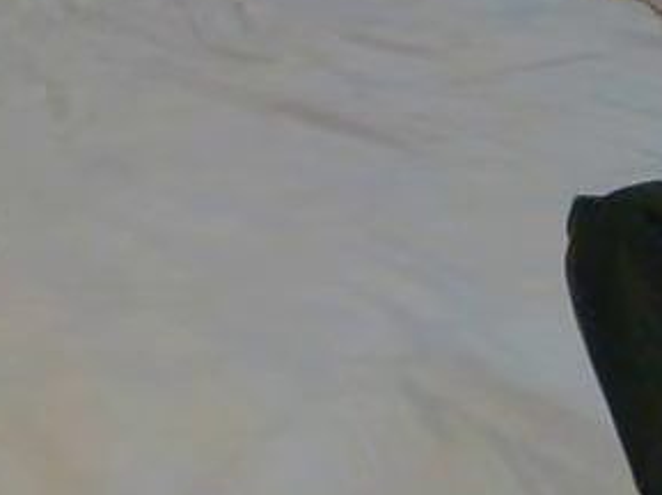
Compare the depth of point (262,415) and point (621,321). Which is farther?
Point (262,415)
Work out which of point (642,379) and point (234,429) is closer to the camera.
Point (642,379)
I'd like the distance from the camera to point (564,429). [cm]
38.5 centimetres
